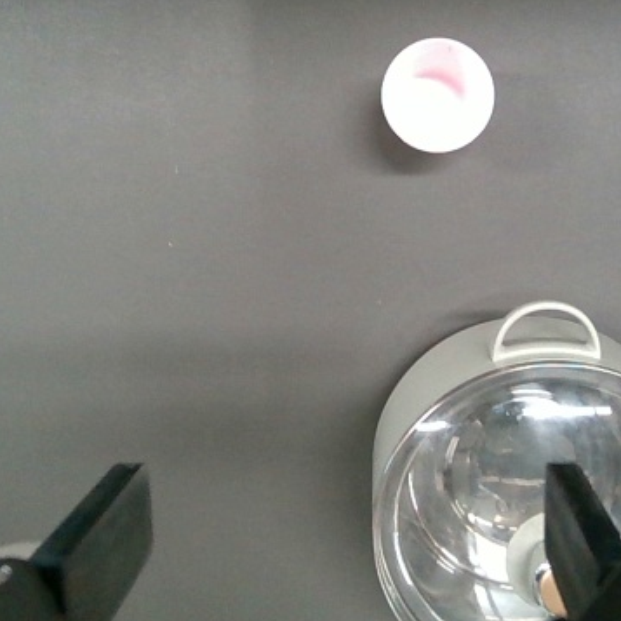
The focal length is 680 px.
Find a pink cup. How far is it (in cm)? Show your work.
Location: (439, 94)
Edges: (437, 39), (437, 153)
Span in pixels = 153 - 39 = 114 px
True span ≈ 8.4 cm
Depth = focal length × true span / span in pixels = 680 × 8.4 / 114 = 50.1 cm
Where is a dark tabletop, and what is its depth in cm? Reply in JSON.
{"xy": [80, 178], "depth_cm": 56.0}
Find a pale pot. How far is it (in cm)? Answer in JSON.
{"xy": [418, 406], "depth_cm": 47.0}
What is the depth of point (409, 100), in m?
0.537
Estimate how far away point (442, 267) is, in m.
0.562
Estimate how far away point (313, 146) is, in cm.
55.1
